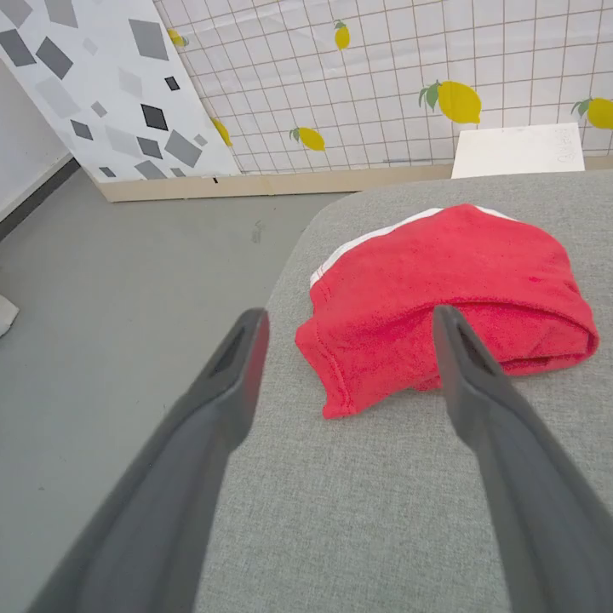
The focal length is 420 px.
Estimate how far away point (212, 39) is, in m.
0.85
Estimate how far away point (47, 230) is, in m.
1.41
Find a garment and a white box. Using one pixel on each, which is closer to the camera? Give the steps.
Garment: at (447, 289), depth ≈ 23.4 cm
White box: at (518, 150), depth ≈ 76.4 cm
Compare the depths: 23.4 < 76.4
Answer: garment
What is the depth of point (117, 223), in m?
1.30
